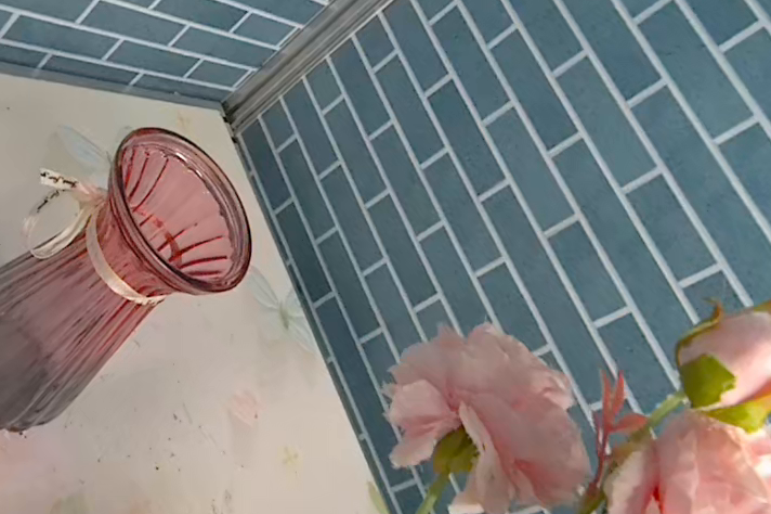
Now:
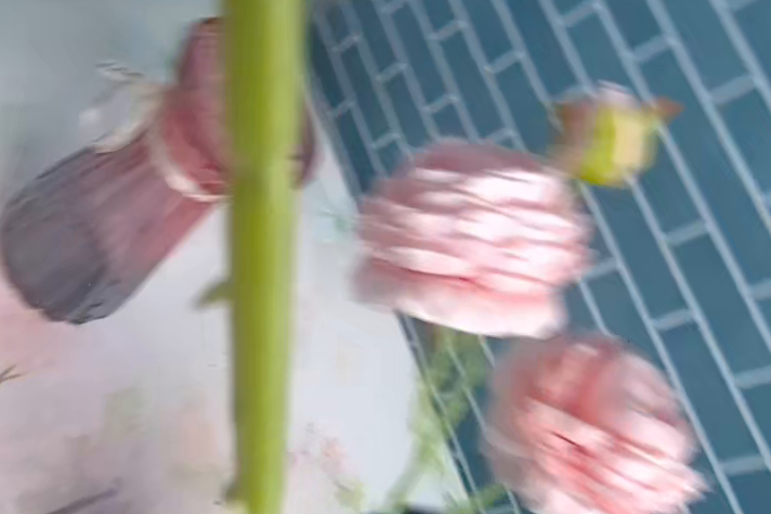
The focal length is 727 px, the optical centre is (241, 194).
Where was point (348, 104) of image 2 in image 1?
[291, 201]
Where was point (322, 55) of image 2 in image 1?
[265, 155]
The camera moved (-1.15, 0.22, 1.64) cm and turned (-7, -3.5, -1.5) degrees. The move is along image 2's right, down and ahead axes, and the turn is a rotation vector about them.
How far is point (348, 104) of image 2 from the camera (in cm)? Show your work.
Same point in image 1: (291, 201)
Lens distortion: small
With the camera's turn undone = (291, 201) rotated by (7, 3.5, 1.5) degrees = (337, 114)
Disparity in x = 337 − 348 = -11 px
Pixels from centre = 337 − 241 = 96 px
Depth = (focal length × move right − pixels from centre × move ahead) / disparity = (727 × (-1.15) − 96 × 1.64) / (-11) = (-836.05 − 157.44) / (-11) = -993.49 / (-11) = 90.3 cm
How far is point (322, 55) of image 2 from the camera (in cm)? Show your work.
Same point in image 1: (265, 155)
Lens distortion: small, but non-square pixels can throw off triangulation
Estimated depth ≈ 93.2 cm
